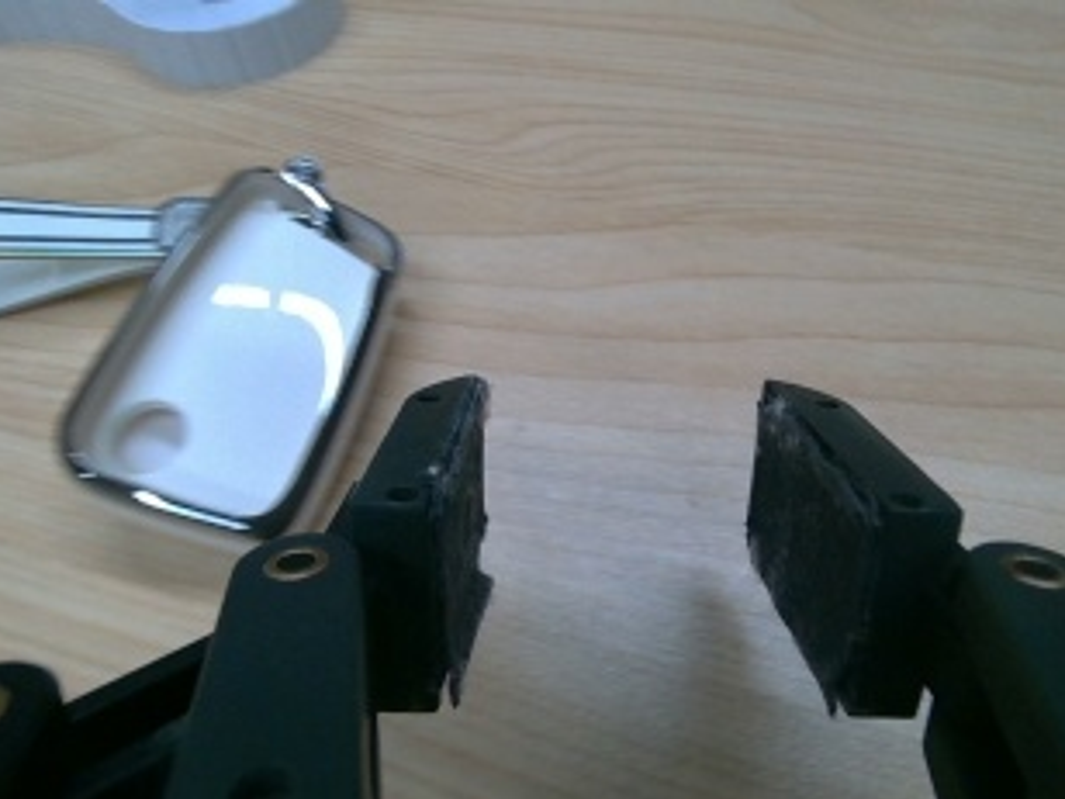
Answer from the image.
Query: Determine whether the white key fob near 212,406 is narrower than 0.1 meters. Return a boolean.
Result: True
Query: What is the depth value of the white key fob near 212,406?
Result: ~12.2 centimeters.
